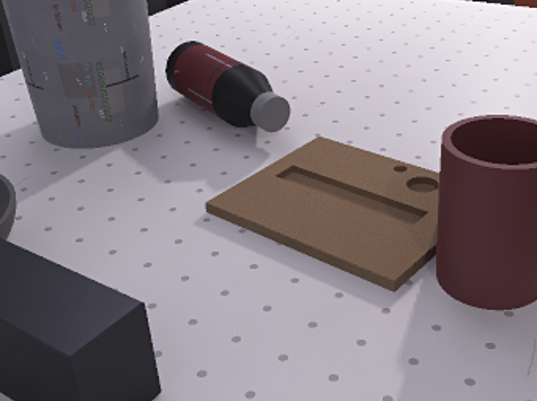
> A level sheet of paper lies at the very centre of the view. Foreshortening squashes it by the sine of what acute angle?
30°
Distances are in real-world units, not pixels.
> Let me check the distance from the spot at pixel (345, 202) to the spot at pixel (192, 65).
224 mm
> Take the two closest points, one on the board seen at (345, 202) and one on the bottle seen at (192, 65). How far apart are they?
28 mm
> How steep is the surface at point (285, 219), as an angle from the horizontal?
0°
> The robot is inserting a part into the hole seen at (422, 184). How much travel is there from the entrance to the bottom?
6 mm
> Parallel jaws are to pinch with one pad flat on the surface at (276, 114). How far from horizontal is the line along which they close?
0°
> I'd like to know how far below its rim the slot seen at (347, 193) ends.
5 mm
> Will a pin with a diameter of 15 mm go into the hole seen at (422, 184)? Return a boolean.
true
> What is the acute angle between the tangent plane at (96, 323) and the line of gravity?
89°
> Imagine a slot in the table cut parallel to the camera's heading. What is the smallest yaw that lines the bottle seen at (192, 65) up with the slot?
31°
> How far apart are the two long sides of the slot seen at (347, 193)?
21 mm
